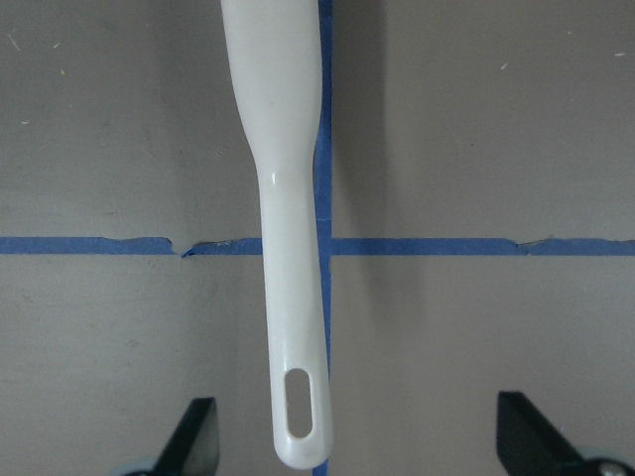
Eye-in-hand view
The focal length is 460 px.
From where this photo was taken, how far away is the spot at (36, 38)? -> Seen from the camera, the spot at (36, 38) lies at a depth of 230 mm.
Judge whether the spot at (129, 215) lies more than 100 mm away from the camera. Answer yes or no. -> yes
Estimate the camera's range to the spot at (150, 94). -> The spot at (150, 94) appears at a camera distance of 236 mm.
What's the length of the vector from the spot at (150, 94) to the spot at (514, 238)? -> Straight-line distance, the spot at (150, 94) to the spot at (514, 238): 208 mm.
